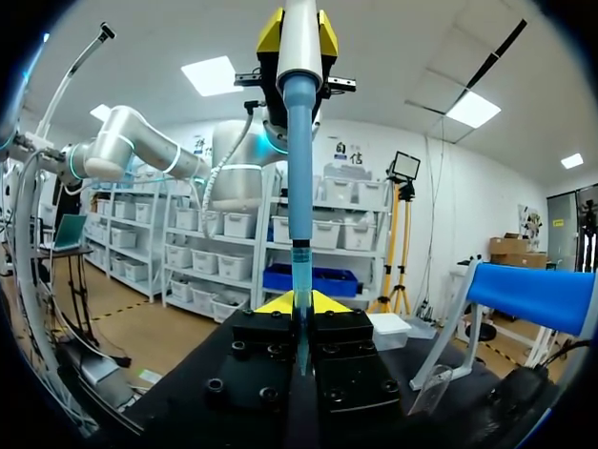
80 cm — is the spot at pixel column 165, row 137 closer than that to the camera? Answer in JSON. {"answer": true}
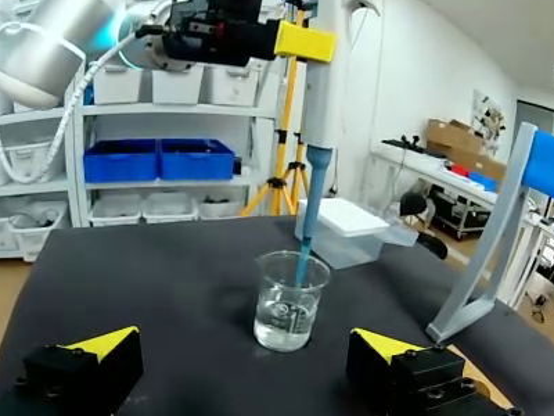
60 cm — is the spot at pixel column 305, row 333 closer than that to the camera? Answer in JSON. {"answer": true}
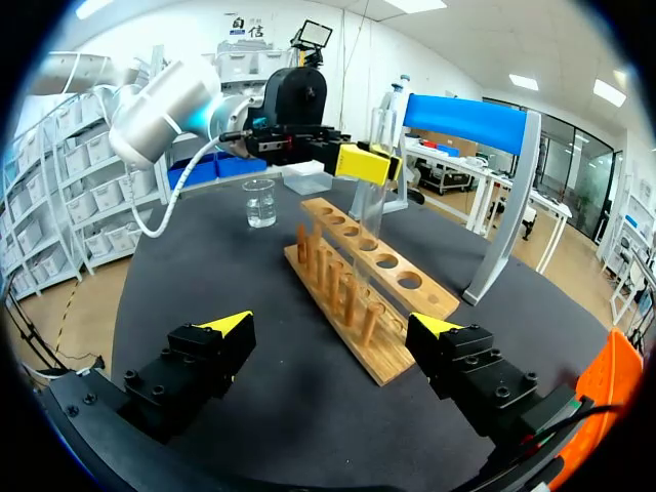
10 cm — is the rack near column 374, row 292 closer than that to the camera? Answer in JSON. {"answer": false}
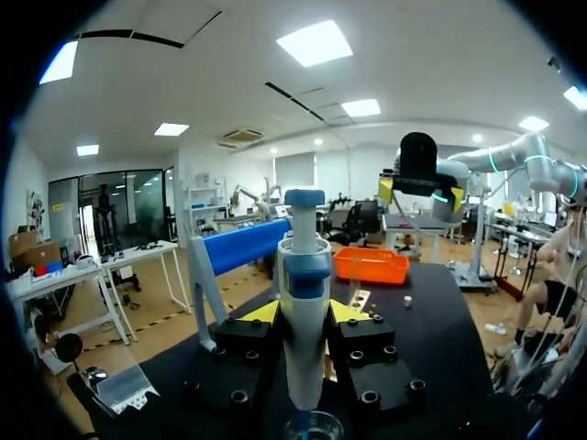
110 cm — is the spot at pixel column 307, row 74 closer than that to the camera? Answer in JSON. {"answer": false}
